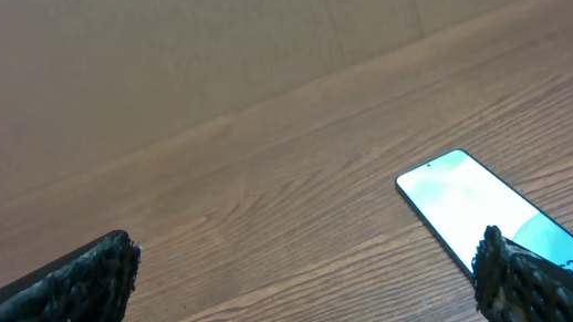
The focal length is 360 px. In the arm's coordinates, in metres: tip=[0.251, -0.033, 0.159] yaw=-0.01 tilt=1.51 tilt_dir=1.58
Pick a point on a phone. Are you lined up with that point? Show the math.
Phone: pixel (498, 217)
Where the gripper would land, going straight down: below the picture
Error right in the picture ≈ 0.102 m
Error up in the picture ≈ 0.137 m
Picture right, in the arm's axes = (cos(yaw), sin(yaw)) = (cos(-0.01), sin(-0.01)) = (1.000, -0.010)
Picture up, in the arm's axes = (-sin(yaw), cos(yaw)) = (0.010, 1.000)
Move = error right × picture right + error up × picture up = 0.102 × (1.000, -0.010) + 0.137 × (0.010, 1.000) = (0.103, 0.136) m
Target = tip + move = (0.251, -0.033) + (0.103, 0.136) = (0.354, 0.103) m
Length of the move = √(0.103² + 0.136²) = 0.171 m
Lined up (within 0.02 m)? 0.171 ≥ 0.02, so no
